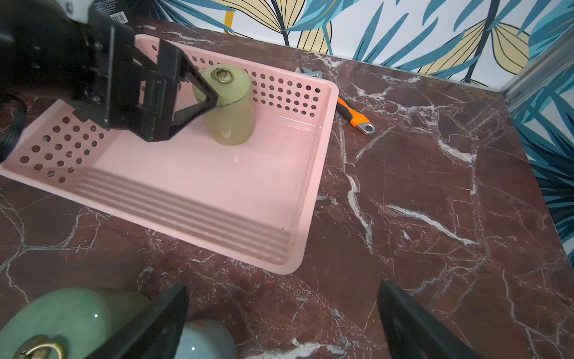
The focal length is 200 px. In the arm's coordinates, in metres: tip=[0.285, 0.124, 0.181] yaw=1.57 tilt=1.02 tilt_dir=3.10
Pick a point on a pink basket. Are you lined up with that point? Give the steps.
Pink basket: pixel (230, 198)
Where the gripper would land if lowered vertically: (273, 304)
Offset right in the image ≈ -0.067 m
Offset up in the image ≈ 0.123 m
Image right, in the arm's axes = (cos(yaw), sin(yaw)) = (cos(1.57), sin(1.57)) = (0.001, 1.000)
Image up, in the arm's axes = (-sin(yaw), cos(yaw)) = (-1.000, 0.001)
Move = offset right · image right + offset up · image up = -0.067 · (0.001, 1.000) + 0.123 · (-1.000, 0.001) = (-0.123, -0.067) m
Target = tip + move = (0.285, 0.124) + (-0.123, -0.067) = (0.162, 0.057) m
Length of the move = √((-0.123)² + (-0.067)²) = 0.140 m
Lined up (within 0.02 m)? 0.140 ≥ 0.02, so no
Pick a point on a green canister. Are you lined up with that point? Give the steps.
Green canister: pixel (230, 121)
Where the gripper would land if lowered vertically: (273, 304)
Offset right in the image ≈ -0.071 m
Offset up in the image ≈ 0.208 m
Image right, in the arm's axes = (cos(yaw), sin(yaw)) = (cos(1.57), sin(1.57)) = (0.001, 1.000)
Image up, in the arm's axes = (-sin(yaw), cos(yaw)) = (-1.000, 0.001)
Move = offset right · image right + offset up · image up = -0.071 · (0.001, 1.000) + 0.208 · (-1.000, 0.001) = (-0.208, -0.071) m
Target = tip + move = (0.285, 0.124) + (-0.208, -0.071) = (0.077, 0.053) m
Length of the move = √((-0.208)² + (-0.071)²) = 0.220 m
Lined up (within 0.02 m)? 0.220 ≥ 0.02, so no
